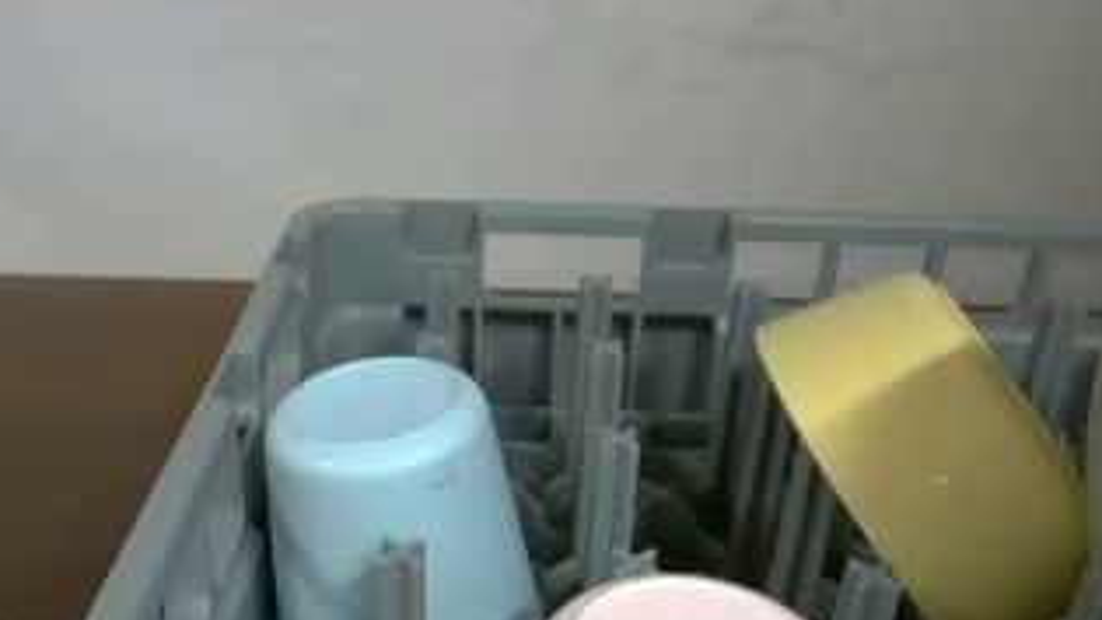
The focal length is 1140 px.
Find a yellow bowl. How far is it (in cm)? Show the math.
Pixel: (921, 429)
Opposite edges: (853, 518), (1024, 396)
Apparent size = sqrt((1024 - 853)^2 + (518 - 396)^2) = 210 px
Actual size ≈ 5.1 cm
Distance = focal length * actual size / apparent size = 1140 * 5.1 / 210 = 27.7 cm
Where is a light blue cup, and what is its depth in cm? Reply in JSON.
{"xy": [386, 471], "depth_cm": 26.7}
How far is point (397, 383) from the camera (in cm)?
29.3
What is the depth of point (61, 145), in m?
0.601
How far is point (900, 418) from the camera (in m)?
0.280
